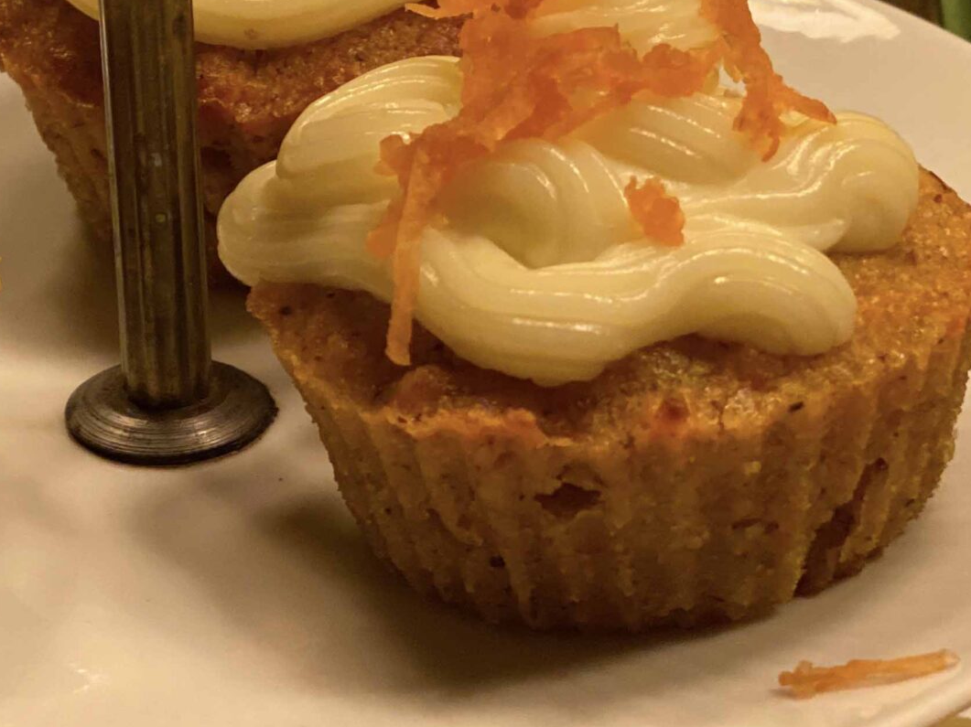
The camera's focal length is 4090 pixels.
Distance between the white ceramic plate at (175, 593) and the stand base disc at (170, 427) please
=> Measured point to point, the white ceramic plate at (175, 593) and the stand base disc at (170, 427) are 1.1 inches apart.
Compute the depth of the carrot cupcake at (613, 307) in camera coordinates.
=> The image puts the carrot cupcake at (613, 307) at a depth of 14.6 inches.
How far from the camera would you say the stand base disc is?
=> The stand base disc has a depth from the camera of 15.9 inches.
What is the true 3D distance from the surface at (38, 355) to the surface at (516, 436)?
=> The surface at (38, 355) and the surface at (516, 436) are 2.8 inches apart.
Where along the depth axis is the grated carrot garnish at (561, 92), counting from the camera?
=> The camera is separated from the grated carrot garnish at (561, 92) by 14.9 inches.
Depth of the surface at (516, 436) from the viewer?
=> The surface at (516, 436) appears at a camera distance of 14.6 inches.
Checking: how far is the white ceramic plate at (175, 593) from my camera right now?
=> From where the picture was taken, the white ceramic plate at (175, 593) is about 15.0 inches away.
